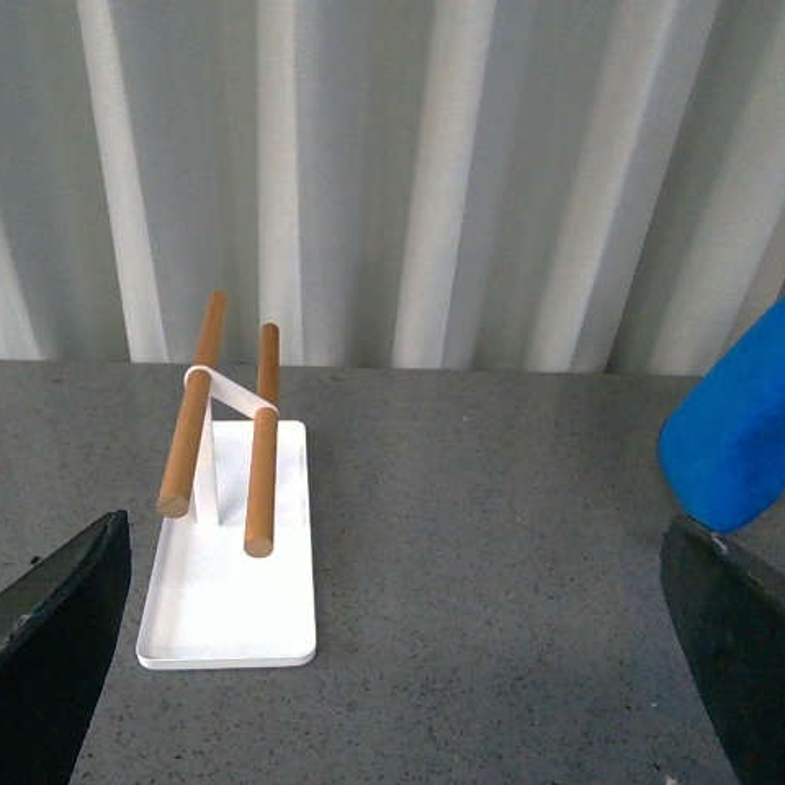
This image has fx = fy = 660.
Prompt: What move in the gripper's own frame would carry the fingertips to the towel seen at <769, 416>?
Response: Right: 26.1 centimetres, then down: 13.7 centimetres, then forward: 26.2 centimetres.

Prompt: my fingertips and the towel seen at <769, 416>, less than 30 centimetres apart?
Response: No.

